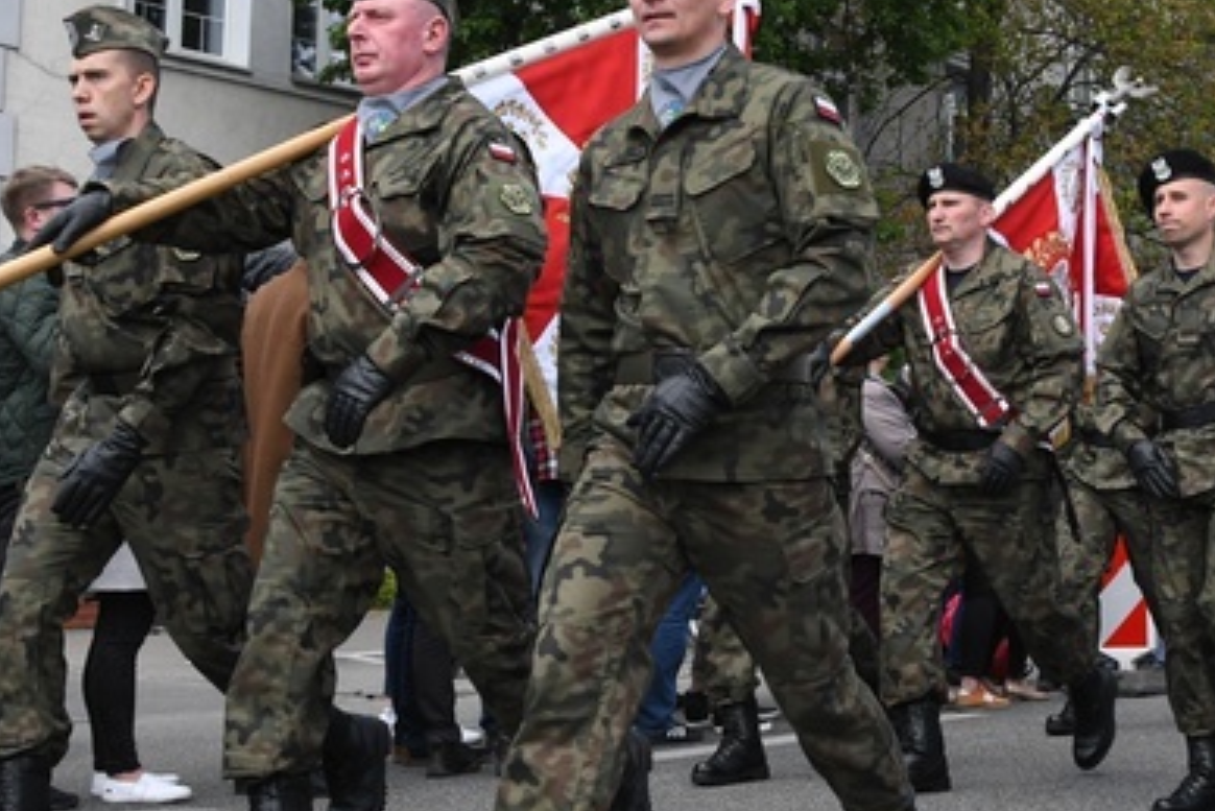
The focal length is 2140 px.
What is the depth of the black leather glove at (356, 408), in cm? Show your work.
Endpoints: (378, 366), (328, 442)
Real size ~ 18.4 cm
Size in pixels = sqrt((378 - 328)**2 + (442 - 366)**2) = 91 px
Distance from the camera = focal length * real size / size in pixels = 2140 * 18.4 / 91 = 432.7 cm
